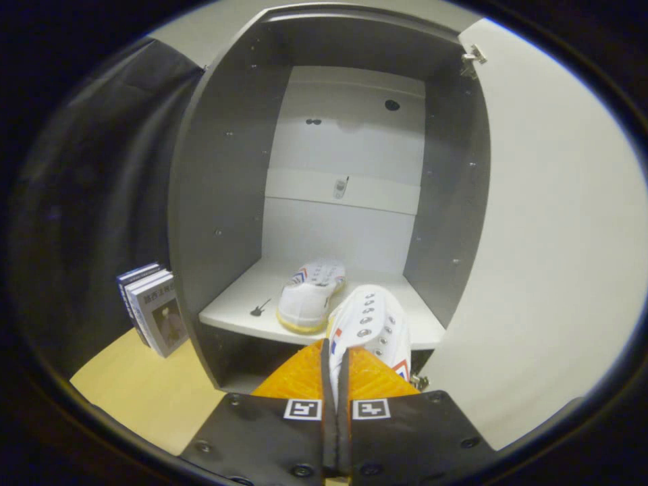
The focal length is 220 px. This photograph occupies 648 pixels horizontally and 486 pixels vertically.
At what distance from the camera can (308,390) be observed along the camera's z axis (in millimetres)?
79

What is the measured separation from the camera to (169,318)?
450 millimetres

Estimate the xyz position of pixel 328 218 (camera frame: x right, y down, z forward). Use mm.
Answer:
(9, -62, 483)

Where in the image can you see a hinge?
[473, 57]

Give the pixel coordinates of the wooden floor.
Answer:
(142,391)

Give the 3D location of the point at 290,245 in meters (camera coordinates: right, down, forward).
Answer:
(-0.077, 0.006, 0.504)

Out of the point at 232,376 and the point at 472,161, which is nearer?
the point at 472,161

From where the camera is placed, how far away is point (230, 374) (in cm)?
31.8

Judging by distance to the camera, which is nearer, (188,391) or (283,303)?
(283,303)

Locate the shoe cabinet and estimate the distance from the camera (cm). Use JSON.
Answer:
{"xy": [223, 202], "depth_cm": 30.0}

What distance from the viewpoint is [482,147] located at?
0.676ft

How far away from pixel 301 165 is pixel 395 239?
284 mm

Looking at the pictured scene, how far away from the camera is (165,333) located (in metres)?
0.428

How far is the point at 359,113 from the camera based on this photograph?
427 millimetres

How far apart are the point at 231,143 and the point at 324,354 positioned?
324 millimetres

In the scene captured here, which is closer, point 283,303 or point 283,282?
point 283,303

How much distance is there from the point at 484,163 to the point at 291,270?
0.402 metres

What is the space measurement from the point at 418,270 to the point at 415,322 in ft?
0.511

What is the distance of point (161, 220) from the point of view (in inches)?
27.92

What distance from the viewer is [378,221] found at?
478 mm
